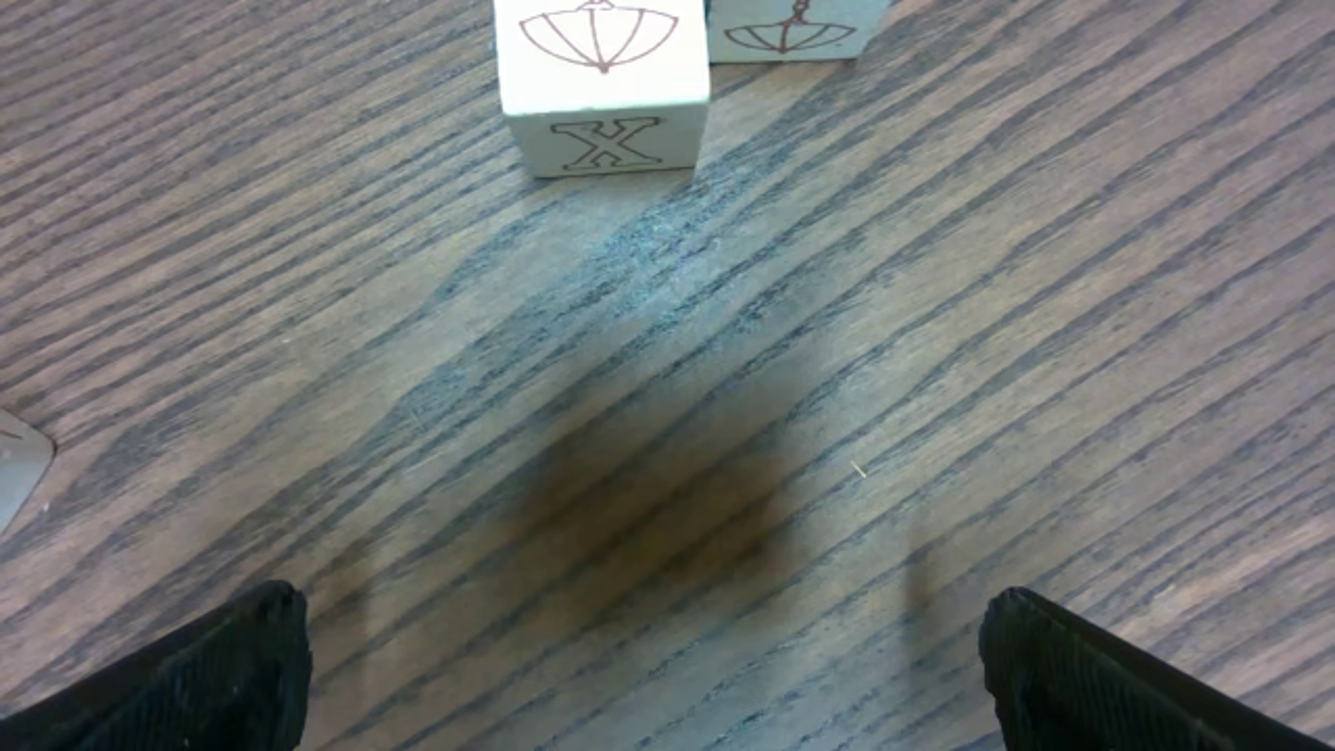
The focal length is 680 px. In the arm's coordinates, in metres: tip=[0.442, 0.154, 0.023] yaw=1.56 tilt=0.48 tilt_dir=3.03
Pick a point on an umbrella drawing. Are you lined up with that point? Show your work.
Umbrella drawing: pixel (599, 34)
Going straight down, the gripper lands at: (653, 574)
Gap right in the image ≈ -0.010 m
Gap up in the image ≈ 0.082 m
Image right, in the arm's axes = (cos(yaw), sin(yaw)) = (cos(1.56), sin(1.56)) = (0.011, 1.000)
Image up, in the arm's axes = (-sin(yaw), cos(yaw)) = (-1.000, 0.011)
Move = gap right · image right + gap up · image up = -0.010 · (0.011, 1.000) + 0.082 · (-1.000, 0.011) = (-0.082, -0.009) m
New position = tip + move = (0.442, 0.154) + (-0.082, -0.009) = (0.360, 0.145) m
Length of the move = √((-0.082)² + (-0.009)²) = 0.082 m
Lined up (within 0.02 m)? 0.082 ≥ 0.02, so no
